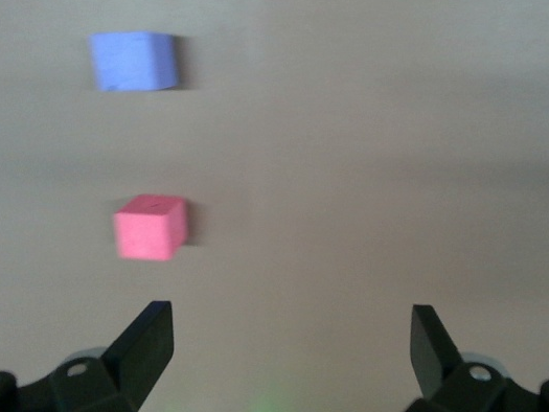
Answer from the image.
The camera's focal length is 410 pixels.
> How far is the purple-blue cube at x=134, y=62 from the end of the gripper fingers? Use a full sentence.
The gap between the jaw tips and the purple-blue cube at x=134, y=62 is about 0.358m.
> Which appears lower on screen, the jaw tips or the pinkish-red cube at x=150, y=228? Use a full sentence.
The jaw tips are lower in the photo.
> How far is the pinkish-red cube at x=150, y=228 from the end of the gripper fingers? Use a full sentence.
The gap between the jaw tips and the pinkish-red cube at x=150, y=228 is about 0.365m.
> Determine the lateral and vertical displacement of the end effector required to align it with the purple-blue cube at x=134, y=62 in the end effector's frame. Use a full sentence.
To line the gripper up with the purple-blue cube at x=134, y=62 in its own frame, it should move 0.180m left and 0.155m up.
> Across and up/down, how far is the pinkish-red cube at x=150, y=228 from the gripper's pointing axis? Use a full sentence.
Aligning the claw with the pinkish-red cube at x=150, y=228 in the gripper frame takes 0.189m left and 0.030m down.
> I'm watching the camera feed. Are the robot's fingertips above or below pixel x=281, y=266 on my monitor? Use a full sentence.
In the frame, the robot's fingertips are below pixel x=281, y=266.
